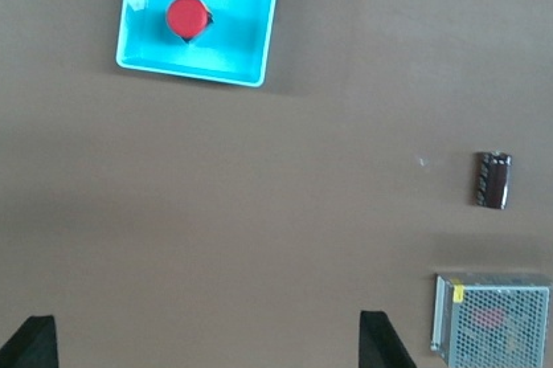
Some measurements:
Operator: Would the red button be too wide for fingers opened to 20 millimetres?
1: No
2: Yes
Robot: 2
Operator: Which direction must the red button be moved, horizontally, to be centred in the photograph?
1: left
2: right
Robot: 2
